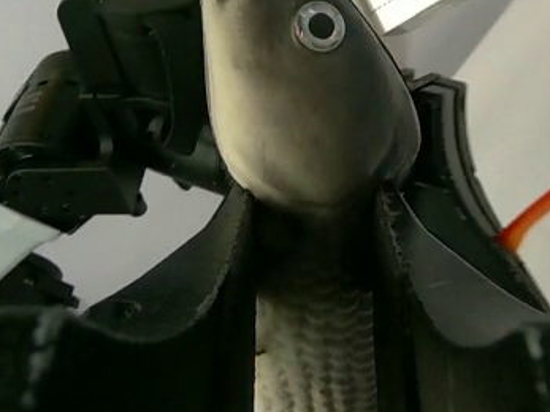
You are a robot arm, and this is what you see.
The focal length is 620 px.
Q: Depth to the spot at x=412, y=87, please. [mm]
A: 254 mm
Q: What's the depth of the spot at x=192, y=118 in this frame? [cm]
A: 25.6 cm
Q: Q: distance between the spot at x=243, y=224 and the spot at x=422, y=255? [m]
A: 0.036 m
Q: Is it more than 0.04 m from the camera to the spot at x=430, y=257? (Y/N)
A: Y
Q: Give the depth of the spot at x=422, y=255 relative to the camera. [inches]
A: 3.9 in
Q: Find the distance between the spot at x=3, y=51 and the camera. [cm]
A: 71.7 cm
